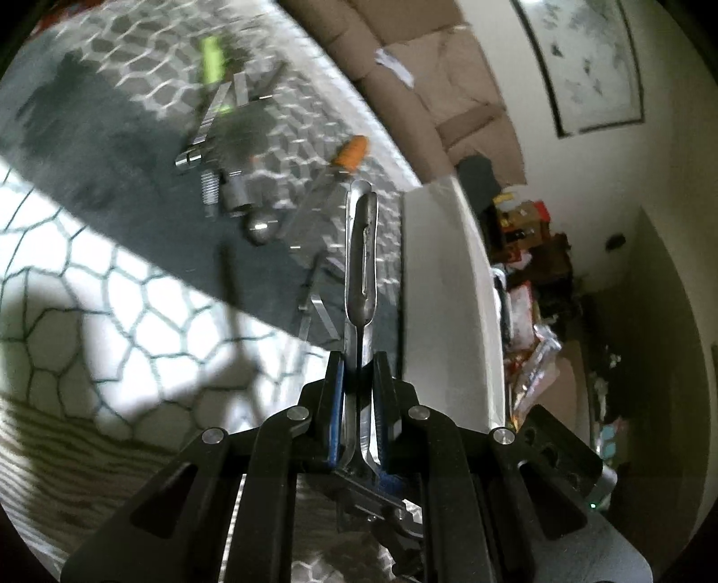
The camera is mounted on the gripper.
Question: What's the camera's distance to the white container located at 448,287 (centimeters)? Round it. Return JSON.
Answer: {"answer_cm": 33}

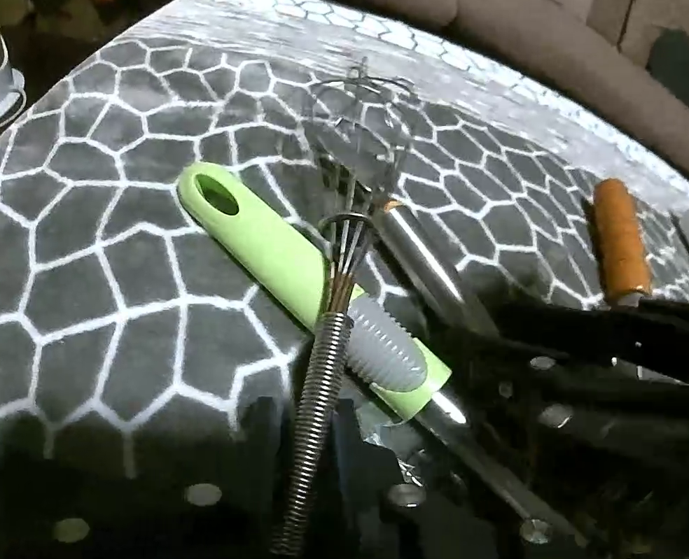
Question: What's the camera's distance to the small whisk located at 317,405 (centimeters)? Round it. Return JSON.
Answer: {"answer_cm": 11}

